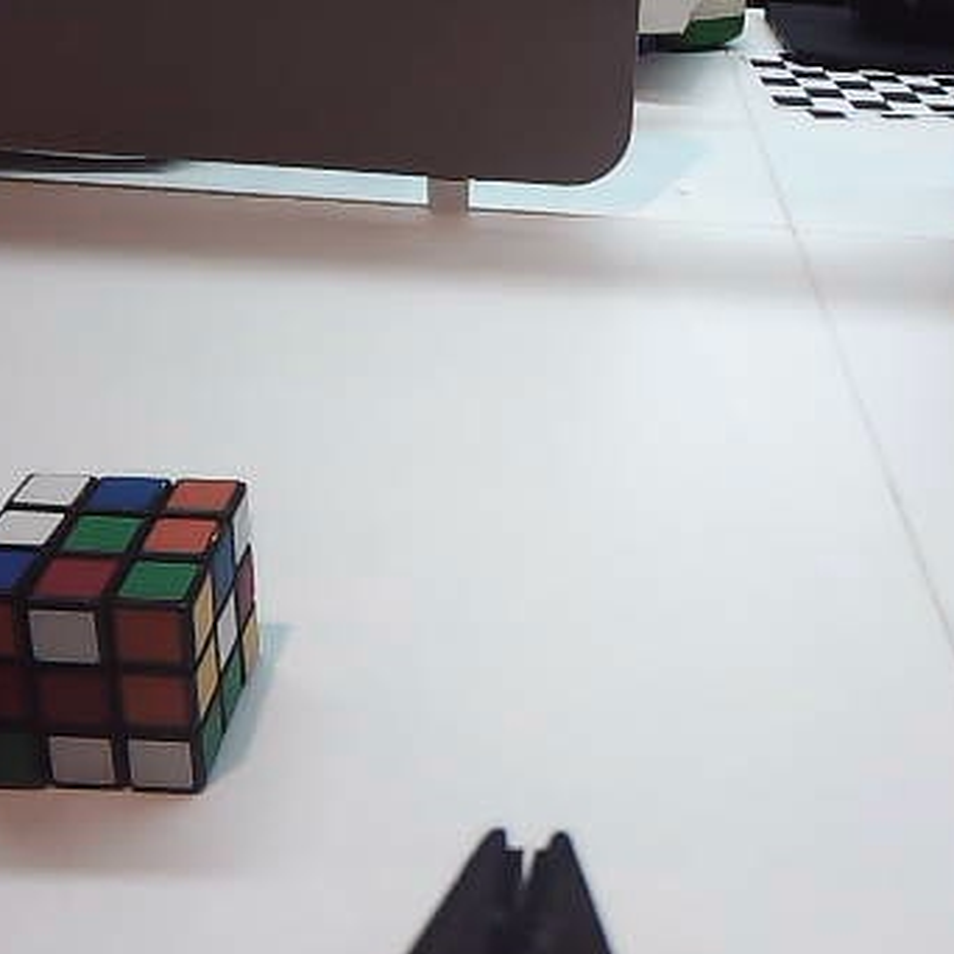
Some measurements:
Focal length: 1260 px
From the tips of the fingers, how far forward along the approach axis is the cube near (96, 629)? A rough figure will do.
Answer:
16 centimeters
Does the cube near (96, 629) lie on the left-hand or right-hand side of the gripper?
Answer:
left
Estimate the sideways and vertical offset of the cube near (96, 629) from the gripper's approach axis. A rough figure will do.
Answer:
left 12 centimeters, then down 12 centimeters
